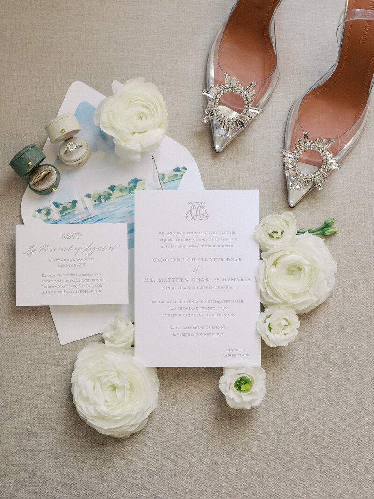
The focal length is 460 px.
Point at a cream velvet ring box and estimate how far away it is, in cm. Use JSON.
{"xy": [68, 140], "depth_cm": 45.5}
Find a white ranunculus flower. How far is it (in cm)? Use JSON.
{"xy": [113, 389], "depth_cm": 42.6}
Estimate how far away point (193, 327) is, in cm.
44.1
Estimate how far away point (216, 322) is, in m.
0.442
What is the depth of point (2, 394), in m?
0.451
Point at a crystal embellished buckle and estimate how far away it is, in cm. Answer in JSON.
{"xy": [241, 116], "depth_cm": 45.3}
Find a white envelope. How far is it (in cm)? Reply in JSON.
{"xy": [101, 181], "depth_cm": 46.1}
